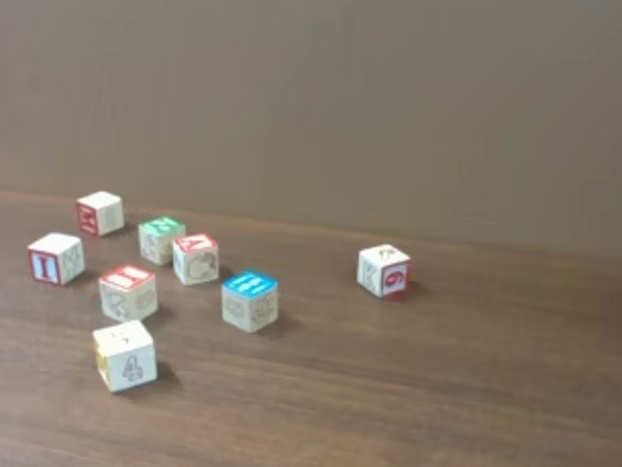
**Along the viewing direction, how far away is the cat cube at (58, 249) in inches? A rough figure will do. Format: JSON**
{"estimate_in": 21}

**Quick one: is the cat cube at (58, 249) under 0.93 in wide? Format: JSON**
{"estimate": false}

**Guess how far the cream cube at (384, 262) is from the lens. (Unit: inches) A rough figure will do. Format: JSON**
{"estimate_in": 20}

